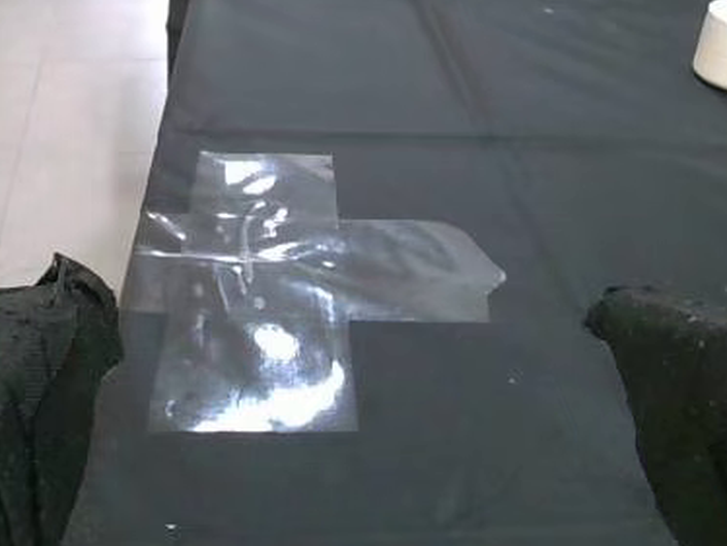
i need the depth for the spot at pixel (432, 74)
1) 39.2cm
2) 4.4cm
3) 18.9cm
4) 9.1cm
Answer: 1) 39.2cm
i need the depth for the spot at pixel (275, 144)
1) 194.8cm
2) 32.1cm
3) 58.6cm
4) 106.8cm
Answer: 2) 32.1cm
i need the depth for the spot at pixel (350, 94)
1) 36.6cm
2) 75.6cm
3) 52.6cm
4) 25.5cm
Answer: 1) 36.6cm
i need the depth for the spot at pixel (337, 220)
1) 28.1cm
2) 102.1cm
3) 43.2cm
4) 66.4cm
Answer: 1) 28.1cm
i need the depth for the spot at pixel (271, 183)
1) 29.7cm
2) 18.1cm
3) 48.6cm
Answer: 1) 29.7cm
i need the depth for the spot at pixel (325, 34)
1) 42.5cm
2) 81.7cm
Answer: 1) 42.5cm
